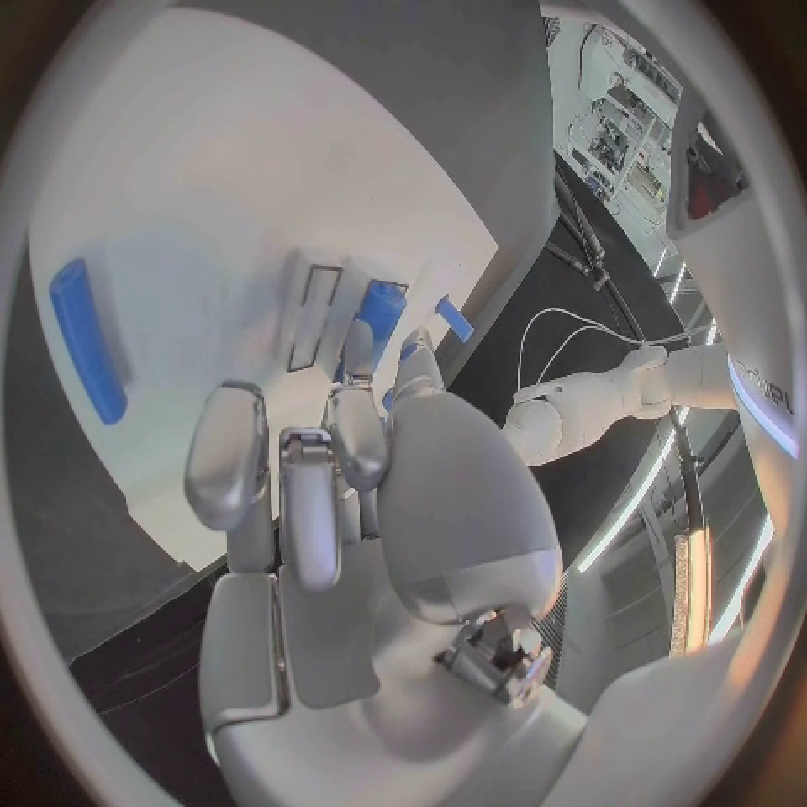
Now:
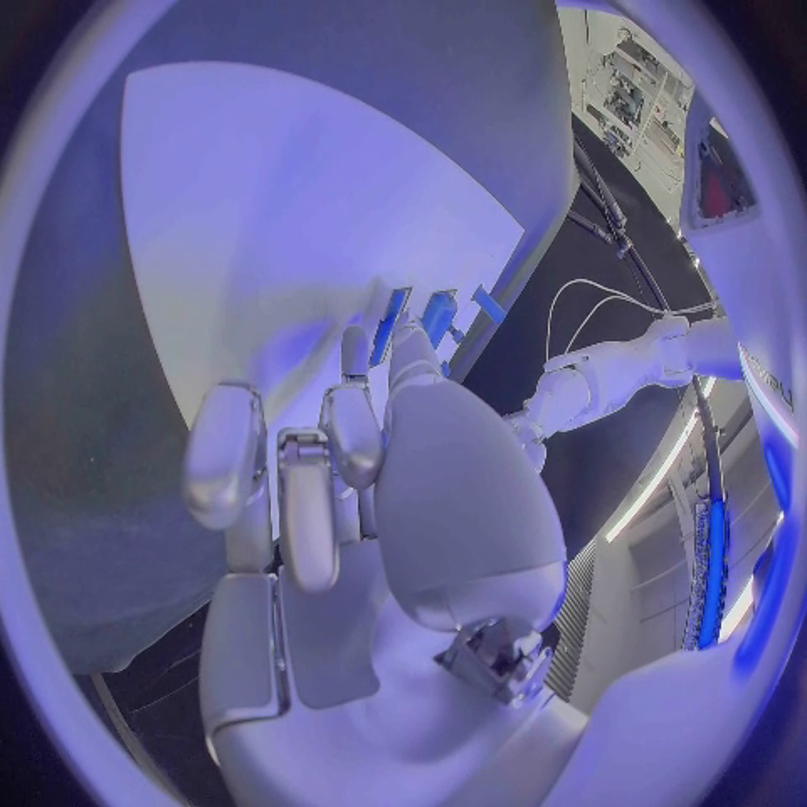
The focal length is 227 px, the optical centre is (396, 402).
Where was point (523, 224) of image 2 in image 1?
[498, 240]
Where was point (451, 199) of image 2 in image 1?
[404, 174]
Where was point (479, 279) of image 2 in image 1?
[445, 289]
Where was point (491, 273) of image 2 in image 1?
[461, 287]
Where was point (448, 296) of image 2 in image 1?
[394, 289]
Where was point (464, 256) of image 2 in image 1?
[425, 255]
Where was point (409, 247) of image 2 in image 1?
[347, 223]
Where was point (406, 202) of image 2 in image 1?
[339, 161]
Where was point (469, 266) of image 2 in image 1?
[432, 269]
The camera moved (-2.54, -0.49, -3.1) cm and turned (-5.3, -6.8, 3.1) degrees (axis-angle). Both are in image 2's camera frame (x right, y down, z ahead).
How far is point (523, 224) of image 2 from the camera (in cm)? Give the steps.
Match in image 1: (498, 240)
Lens distortion: too large to triangulate
Depth by eye: about 25.0 cm
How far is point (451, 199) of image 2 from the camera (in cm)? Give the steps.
Match in image 1: (404, 174)
Lens distortion: too large to triangulate
Depth by eye: about 12.2 cm
